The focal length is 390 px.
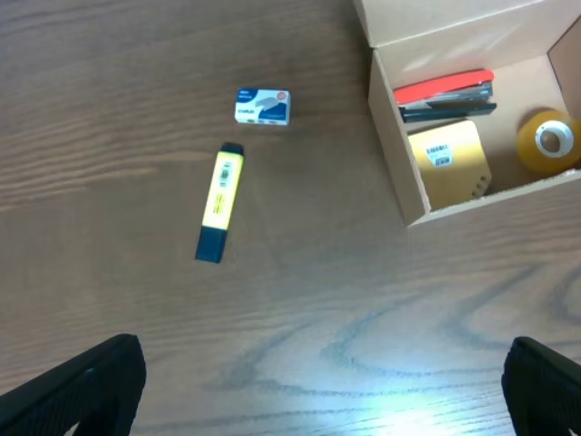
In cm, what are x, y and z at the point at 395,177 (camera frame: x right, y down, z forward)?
(9.8, -3.8, 36.2)

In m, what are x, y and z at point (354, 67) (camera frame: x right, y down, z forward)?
(0.066, -0.155, 0.400)

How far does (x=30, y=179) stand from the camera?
43.4 centimetres

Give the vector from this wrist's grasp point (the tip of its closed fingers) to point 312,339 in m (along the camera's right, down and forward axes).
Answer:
(0.015, 0.081, 0.277)

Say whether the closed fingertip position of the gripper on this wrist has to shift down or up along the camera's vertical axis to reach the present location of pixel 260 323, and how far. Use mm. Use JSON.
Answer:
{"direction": "down", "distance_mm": 68}

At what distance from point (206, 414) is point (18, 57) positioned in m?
0.433

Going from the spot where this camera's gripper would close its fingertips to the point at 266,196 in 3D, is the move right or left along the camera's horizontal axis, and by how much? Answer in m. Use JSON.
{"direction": "left", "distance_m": 0.029}

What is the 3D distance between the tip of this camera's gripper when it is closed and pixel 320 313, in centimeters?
28.5

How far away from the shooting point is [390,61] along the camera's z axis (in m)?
0.319

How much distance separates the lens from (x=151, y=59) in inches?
17.02

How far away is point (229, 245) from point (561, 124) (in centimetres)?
33.4

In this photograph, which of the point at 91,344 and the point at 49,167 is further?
the point at 49,167

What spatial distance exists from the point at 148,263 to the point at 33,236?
5.07 inches

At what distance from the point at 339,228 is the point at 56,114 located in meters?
0.328

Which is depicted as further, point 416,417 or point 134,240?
point 134,240

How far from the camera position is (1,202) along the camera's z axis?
43.5 centimetres

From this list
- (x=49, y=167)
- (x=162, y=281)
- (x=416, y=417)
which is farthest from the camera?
(x=49, y=167)

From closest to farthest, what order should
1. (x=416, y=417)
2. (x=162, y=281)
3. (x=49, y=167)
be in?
(x=416, y=417) < (x=162, y=281) < (x=49, y=167)

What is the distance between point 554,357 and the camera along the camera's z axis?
0.076 metres

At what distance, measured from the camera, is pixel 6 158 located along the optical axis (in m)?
0.441

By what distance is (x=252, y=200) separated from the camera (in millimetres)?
397

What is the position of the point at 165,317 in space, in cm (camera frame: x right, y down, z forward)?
(-12.2, 9.8, 39.4)

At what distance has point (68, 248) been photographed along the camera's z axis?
0.418m

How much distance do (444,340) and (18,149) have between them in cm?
48.0

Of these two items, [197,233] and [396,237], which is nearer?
[396,237]

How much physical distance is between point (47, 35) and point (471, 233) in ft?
1.642

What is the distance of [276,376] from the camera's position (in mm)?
372
